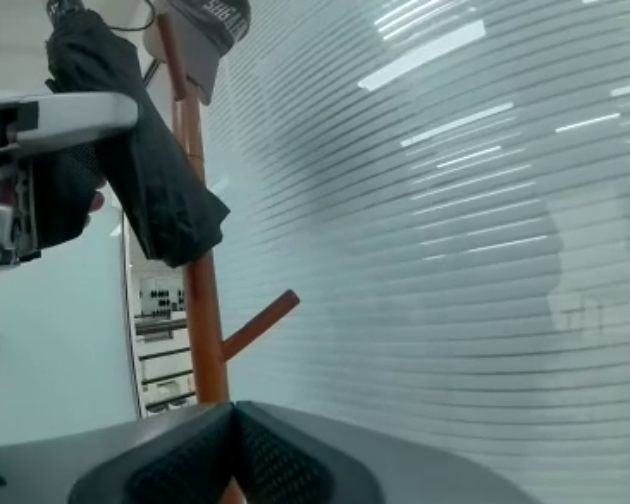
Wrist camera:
When the surface at (245, 184) and the surface at (465, 339) are compared by camera distance, the farther is the surface at (245, 184).
In camera coordinates, the surface at (74, 424) has a depth of 76.5 cm.
Between the surface at (57, 282) and the surface at (116, 325), the lens is nearest to the surface at (57, 282).
Measured point to point, the surface at (465, 339) and the surface at (74, 424) are 161.7 cm apart.
The surface at (274, 138) lies at roughly 52.3 cm from the camera.
Looking through the camera, the surface at (259, 129) is about 55.0 cm away.
